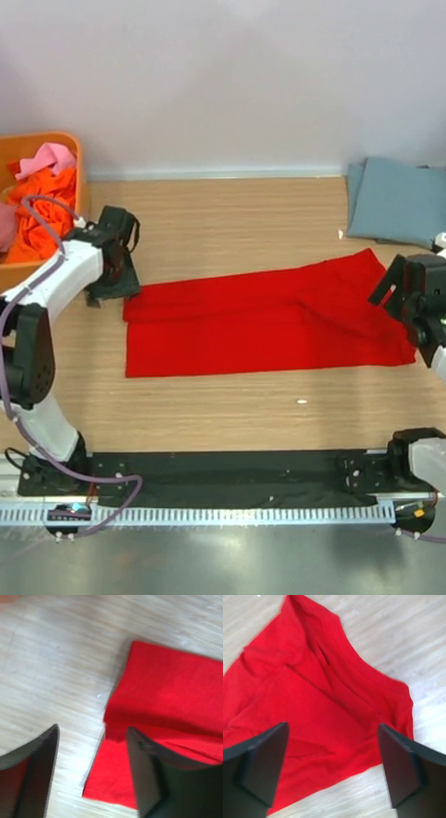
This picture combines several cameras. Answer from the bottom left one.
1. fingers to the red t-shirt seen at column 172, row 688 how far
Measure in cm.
My estimate: 9 cm.
